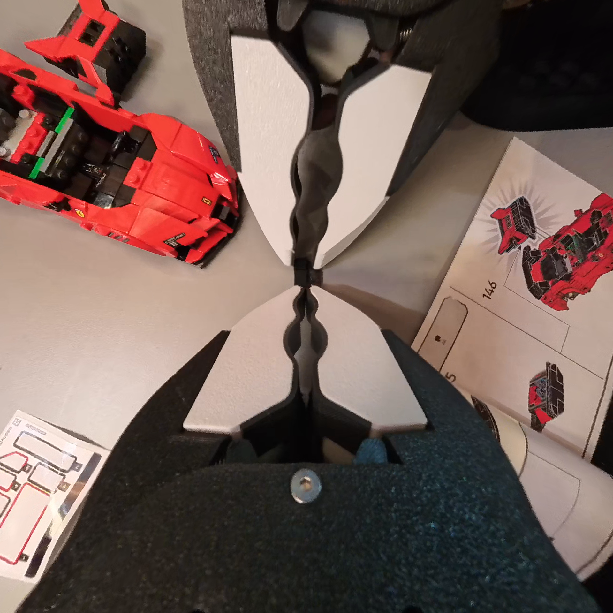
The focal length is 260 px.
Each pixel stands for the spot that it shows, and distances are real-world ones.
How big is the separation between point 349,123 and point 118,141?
11.8 centimetres

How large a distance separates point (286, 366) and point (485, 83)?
22.2cm

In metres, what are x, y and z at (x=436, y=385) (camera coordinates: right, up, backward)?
(0.037, -0.023, -0.074)

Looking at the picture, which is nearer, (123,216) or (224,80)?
(224,80)

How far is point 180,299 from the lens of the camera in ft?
0.487

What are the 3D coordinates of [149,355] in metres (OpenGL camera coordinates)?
(-0.087, -0.027, -0.143)

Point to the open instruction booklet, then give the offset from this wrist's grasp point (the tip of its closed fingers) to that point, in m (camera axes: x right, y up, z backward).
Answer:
[497, 331], offset (0.119, -0.024, -0.015)

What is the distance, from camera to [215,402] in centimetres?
7.0

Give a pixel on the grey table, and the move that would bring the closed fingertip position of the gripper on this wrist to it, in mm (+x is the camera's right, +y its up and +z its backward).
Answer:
[99, 331], offset (-114, -23, 2)

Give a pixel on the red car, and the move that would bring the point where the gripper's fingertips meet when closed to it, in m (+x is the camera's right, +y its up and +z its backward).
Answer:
(116,185), offset (-0.095, 0.052, 0.015)

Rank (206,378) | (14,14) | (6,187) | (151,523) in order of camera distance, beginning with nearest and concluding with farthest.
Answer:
(151,523) < (206,378) < (6,187) < (14,14)

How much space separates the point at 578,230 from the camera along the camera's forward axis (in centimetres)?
17.6

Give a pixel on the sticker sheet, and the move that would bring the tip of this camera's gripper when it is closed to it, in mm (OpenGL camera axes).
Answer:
(40, 491), offset (-133, -101, 16)

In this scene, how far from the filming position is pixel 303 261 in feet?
0.505

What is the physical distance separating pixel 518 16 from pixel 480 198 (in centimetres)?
12.0

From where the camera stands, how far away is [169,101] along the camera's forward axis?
16.3cm

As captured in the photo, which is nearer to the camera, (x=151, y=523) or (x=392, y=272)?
(x=151, y=523)

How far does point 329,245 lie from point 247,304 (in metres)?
0.059

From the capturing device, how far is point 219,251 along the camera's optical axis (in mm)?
154

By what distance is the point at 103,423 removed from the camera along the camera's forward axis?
136mm

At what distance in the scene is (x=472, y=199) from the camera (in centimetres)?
17.2
